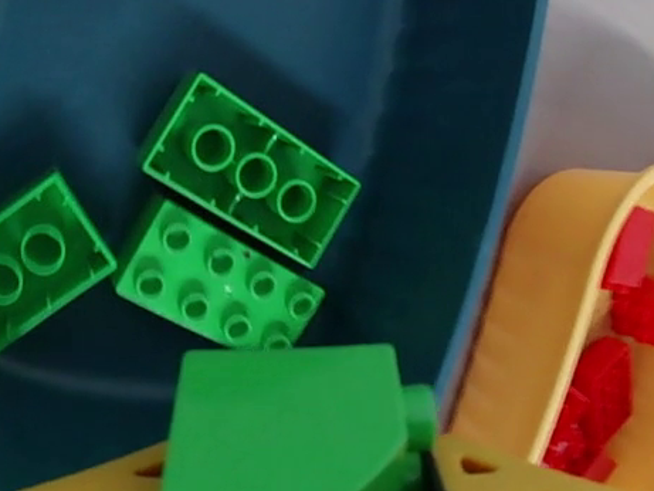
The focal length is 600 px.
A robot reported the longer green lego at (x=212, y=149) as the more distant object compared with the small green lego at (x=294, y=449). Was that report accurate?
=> yes
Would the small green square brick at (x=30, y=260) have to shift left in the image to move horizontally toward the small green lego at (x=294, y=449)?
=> no
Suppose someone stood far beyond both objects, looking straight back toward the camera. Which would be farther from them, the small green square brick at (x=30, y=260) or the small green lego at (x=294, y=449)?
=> the small green lego
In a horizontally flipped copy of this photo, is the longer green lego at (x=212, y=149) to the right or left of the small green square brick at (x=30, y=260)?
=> left
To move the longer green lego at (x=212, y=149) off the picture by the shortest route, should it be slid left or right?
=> left
